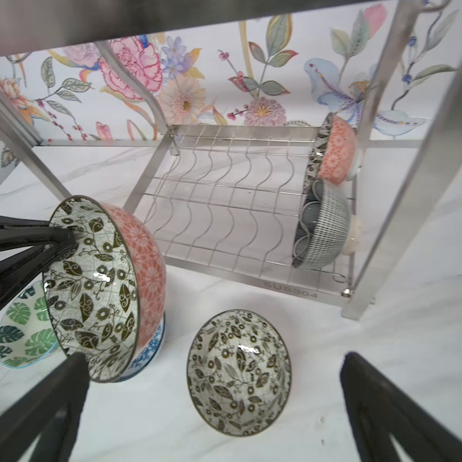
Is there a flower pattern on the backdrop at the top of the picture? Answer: Yes, there is.
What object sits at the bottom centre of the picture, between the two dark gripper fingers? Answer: It is a bowl with a dark leafy pattern inside.
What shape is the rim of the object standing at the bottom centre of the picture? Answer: Round
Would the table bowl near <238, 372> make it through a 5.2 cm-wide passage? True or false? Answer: false
